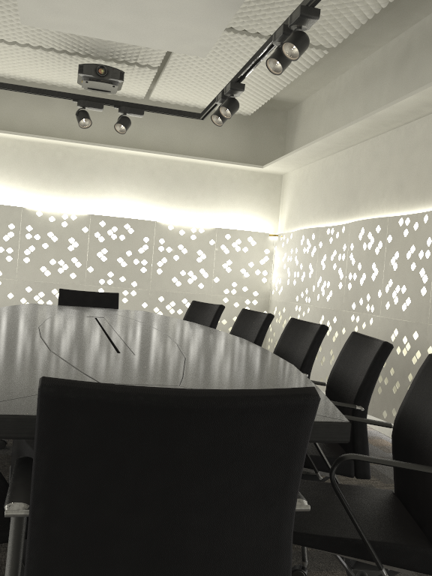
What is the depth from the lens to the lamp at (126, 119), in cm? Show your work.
Edge pixels: (128, 107), (122, 134)
Actual size parallel to the image plane ~ 19.8 cm
Size in pixels = sqrt((128 - 122)**2 + (134 - 107)**2) = 28 px
Focal length ~ 670 px
Depth = focal length * actual size / size in pixels = 670 * 19.8 / 28 = 473.8 cm
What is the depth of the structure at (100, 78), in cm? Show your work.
Edge pixels: (77, 74), (123, 81)
Actual size parallel to the image plane ~ 34.5 cm
Size in pixels = sqrt((123 - 77)**2 + (81 - 74)**2) = 47 px
Depth = focal length * actual size / size in pixels = 670 * 34.5 / 47 = 491.8 cm
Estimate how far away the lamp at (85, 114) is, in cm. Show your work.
Edge pixels: (76, 111), (102, 110)
Actual size parallel to the image plane ~ 17.8 cm
Size in pixels = sqrt((102 - 76)**2 + (111 - 110)**2) = 26 px
Depth = focal length * actual size / size in pixels = 670 * 17.8 / 26 = 458.7 cm
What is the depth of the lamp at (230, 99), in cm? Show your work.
Edge pixels: (236, 81), (225, 118)
Actual size parallel to the image plane ~ 23.2 cm
Size in pixels = sqrt((236 - 225)**2 + (118 - 81)**2) = 39 px
Depth = focal length * actual size / size in pixels = 670 * 23.2 / 39 = 398.6 cm
